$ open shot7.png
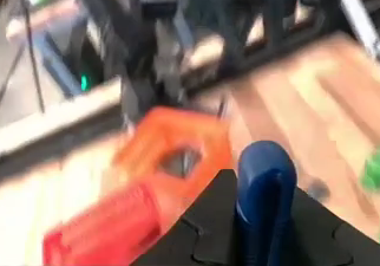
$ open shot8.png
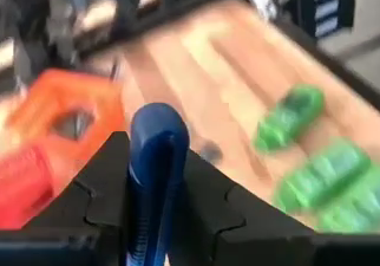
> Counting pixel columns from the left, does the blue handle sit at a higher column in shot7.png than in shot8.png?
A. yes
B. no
A. yes
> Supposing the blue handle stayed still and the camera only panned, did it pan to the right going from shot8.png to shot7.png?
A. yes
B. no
B. no
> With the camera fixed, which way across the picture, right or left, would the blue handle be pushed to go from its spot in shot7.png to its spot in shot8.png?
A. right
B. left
B. left
